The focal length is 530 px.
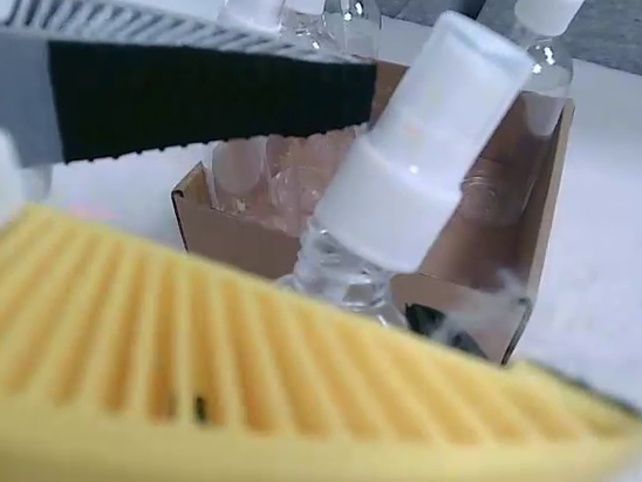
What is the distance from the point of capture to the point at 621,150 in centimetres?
33.6

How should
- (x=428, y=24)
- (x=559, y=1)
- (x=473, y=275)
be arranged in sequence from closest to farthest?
(x=559, y=1) → (x=473, y=275) → (x=428, y=24)

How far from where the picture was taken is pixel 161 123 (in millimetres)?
80

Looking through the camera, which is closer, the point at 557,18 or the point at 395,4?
the point at 557,18

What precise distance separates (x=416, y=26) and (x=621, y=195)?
24.8 cm

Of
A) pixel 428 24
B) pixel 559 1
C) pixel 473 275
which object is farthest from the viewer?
pixel 428 24

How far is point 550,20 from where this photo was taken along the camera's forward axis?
0.205m

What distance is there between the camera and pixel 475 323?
0.198 metres

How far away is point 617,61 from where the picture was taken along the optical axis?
379 millimetres

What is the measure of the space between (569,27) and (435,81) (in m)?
0.345

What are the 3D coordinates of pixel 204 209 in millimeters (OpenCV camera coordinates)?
(-49, -13, 221)

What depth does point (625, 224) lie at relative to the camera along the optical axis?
290 mm

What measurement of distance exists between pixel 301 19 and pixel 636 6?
0.263 meters

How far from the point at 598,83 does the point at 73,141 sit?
41.1 centimetres

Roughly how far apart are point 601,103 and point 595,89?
18 millimetres

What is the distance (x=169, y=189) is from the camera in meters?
0.316

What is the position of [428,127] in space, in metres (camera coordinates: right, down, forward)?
(0.021, -0.023, 0.105)

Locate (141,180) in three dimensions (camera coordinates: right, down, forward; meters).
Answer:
(-0.109, -0.037, 0.322)

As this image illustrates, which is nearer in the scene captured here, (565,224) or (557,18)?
(557,18)

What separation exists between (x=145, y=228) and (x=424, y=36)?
29.8 cm

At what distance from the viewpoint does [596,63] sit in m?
0.391

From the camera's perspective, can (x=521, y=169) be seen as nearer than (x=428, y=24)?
Yes

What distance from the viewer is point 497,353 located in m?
0.203
